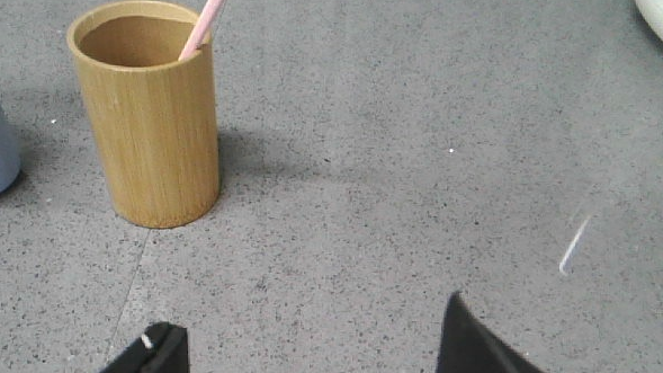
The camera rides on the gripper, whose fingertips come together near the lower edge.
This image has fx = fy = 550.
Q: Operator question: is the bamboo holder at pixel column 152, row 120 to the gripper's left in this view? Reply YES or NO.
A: YES.
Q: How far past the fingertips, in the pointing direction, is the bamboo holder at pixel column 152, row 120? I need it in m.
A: 0.224 m.
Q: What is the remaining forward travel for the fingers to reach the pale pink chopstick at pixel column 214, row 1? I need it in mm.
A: 216 mm.
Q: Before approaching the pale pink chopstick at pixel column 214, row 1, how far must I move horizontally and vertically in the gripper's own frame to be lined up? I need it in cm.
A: Left: 5.0 cm and up: 6.9 cm.
